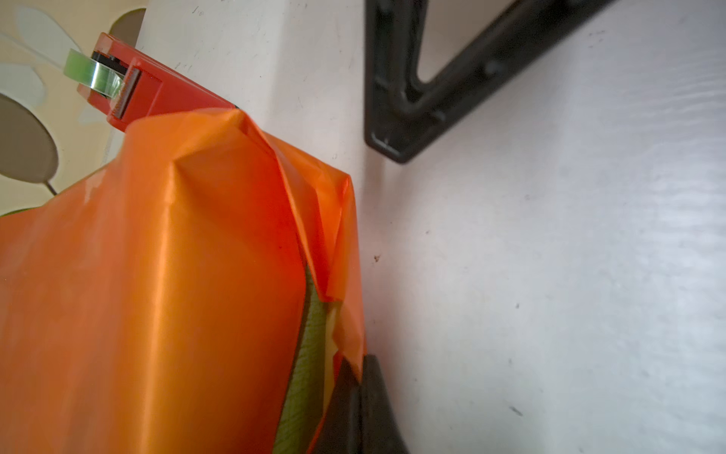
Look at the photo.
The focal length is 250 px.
Question: The surface at <516, 264> is how far from the camera in inches? Just the number.
Answer: 3.7

Question: Camera-to-surface at <649, 90> range in inches? Just the number.
Answer: 3.4

Question: Need depth of the surface at <483, 194> from the camera. In inches, please. Just the number.
Answer: 4.2

